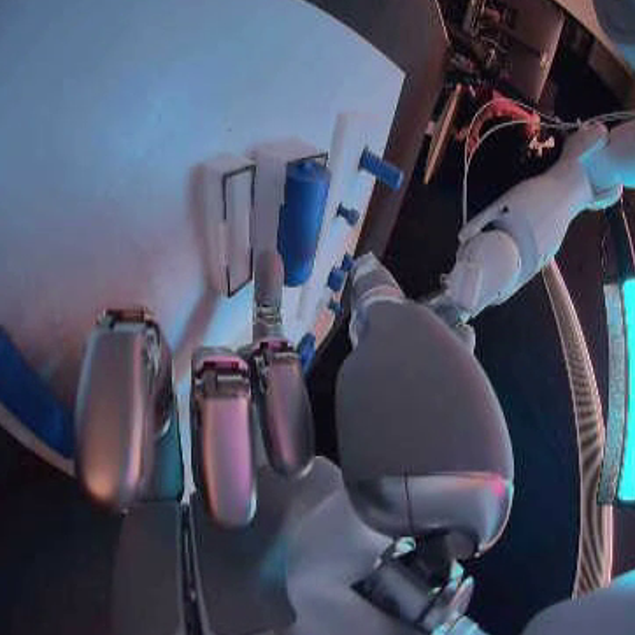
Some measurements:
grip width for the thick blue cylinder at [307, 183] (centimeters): 2.2
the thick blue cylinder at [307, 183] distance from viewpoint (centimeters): 10.9
